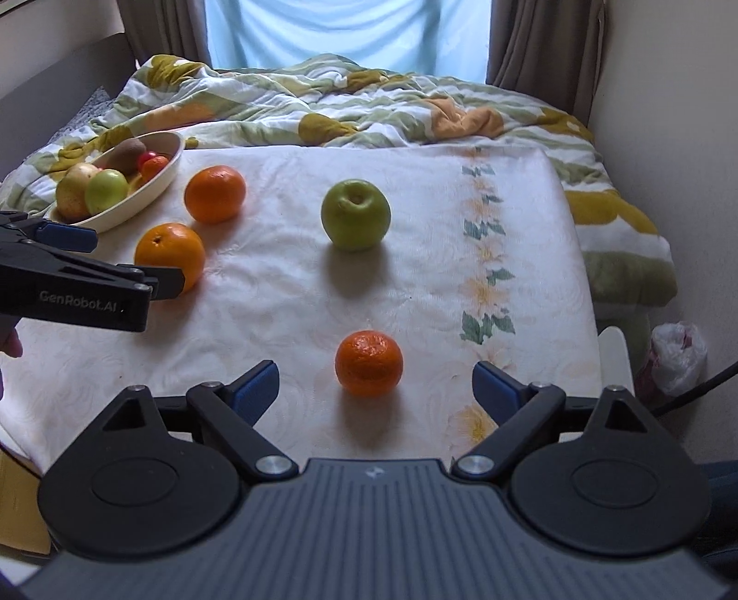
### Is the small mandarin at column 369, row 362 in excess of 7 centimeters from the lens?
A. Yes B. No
A

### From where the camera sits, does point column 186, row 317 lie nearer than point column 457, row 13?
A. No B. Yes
B

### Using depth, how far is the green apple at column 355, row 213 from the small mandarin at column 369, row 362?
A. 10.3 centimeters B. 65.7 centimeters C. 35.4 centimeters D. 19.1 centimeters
A

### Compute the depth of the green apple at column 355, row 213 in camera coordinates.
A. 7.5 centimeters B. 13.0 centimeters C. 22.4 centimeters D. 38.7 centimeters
C

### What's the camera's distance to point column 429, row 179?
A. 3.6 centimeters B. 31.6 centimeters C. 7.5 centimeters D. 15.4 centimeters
B

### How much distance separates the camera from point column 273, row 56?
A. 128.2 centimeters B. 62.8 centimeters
A

